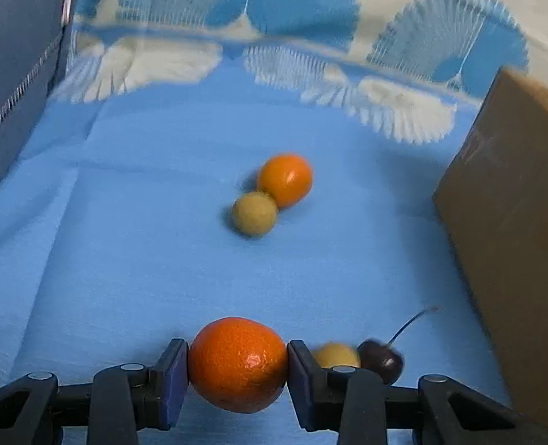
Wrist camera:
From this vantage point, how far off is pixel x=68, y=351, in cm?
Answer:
Around 17.9 centimetres.
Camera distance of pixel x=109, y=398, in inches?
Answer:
Around 3.1 inches.
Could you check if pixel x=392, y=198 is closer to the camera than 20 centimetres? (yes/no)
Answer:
no
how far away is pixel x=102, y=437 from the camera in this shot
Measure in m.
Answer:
0.065 metres from the camera.
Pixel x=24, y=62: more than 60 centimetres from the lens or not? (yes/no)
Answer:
no
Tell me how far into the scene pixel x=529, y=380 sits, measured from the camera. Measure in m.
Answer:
Roughly 0.210 metres from the viewpoint.
